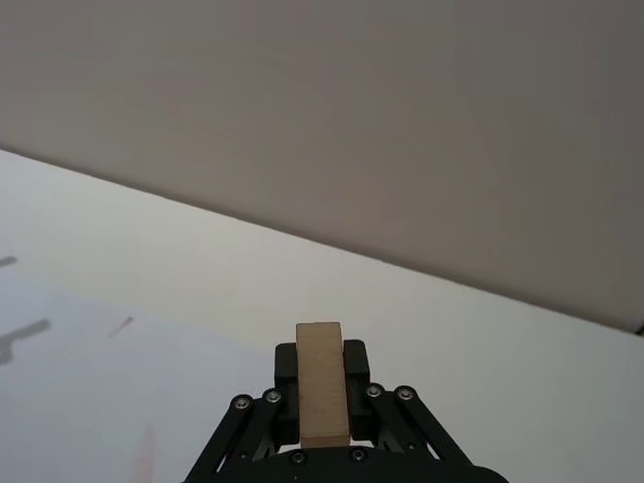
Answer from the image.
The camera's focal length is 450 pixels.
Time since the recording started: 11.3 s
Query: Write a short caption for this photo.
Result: Robot gripper holding a wooden block
Query: Relative to the camera, is pixel (163, 108) nearer than the spot at (321, 388)? Answer yes or no.
Result: no
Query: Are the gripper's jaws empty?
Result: No, they aren't.
Query: Which object, pixel (390, 151) or pixel (22, 128), has more distance to the camera?
Result: pixel (22, 128)
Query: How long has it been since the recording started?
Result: It has been 11.3 s since the recording started.
Query: Are the camera and pixel (24, 339) less than 8.4 in apart? Answer yes or no.
Result: no
Query: Not the pixel distance, the real one: how far is the spot at (321, 388) from pixel (22, 128)? In inches, please.
Result: 18.5
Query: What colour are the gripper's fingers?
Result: The gripper's fingers are black.
